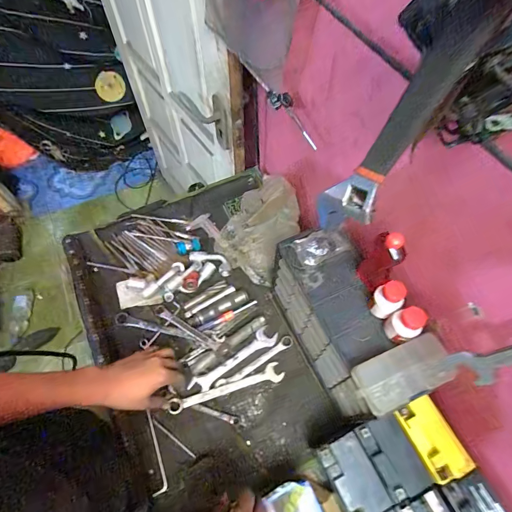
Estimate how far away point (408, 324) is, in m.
0.443
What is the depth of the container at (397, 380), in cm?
45.2
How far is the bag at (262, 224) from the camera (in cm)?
73.9
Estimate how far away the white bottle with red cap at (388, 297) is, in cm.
47.9
